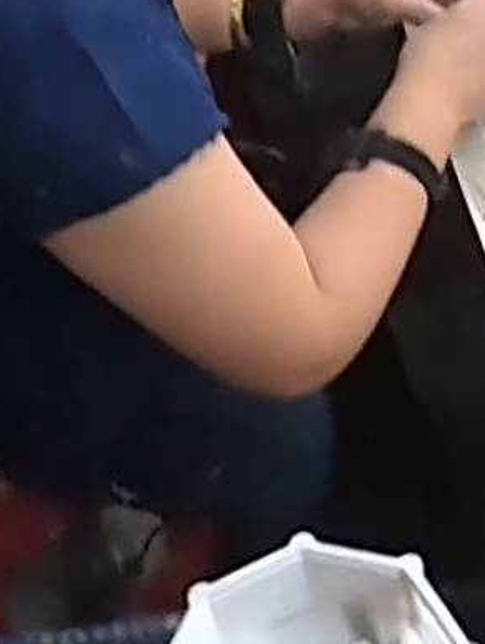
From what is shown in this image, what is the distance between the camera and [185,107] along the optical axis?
24.21 inches

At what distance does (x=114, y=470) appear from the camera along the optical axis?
0.978 metres

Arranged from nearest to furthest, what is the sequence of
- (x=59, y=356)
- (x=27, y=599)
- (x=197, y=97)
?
(x=197, y=97) < (x=59, y=356) < (x=27, y=599)

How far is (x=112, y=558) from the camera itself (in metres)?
1.049

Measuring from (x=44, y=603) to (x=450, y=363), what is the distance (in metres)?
0.436

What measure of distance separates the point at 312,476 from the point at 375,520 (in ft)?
0.247

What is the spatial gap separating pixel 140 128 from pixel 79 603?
0.621 metres

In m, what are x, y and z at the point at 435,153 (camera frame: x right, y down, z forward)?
(0.136, -0.118, 0.779)

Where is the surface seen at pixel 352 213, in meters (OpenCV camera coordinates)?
(0.070, -0.069, 0.706)

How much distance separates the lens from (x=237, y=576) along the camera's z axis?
46.5 centimetres

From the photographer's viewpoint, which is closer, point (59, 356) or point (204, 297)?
point (204, 297)

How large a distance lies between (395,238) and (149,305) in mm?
165

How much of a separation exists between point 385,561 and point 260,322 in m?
0.240

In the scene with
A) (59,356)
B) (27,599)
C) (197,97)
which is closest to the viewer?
(197,97)

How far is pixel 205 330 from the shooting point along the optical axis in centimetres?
67.2

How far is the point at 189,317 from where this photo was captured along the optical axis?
0.668 meters

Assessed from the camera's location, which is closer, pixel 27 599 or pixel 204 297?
pixel 204 297

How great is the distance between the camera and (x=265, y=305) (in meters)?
0.663

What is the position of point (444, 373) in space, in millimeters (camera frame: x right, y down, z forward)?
(189, 47, 1063)

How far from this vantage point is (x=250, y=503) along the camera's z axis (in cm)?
104.4

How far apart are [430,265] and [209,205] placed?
482 mm

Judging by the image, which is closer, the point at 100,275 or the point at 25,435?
the point at 100,275

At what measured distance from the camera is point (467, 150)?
0.845m
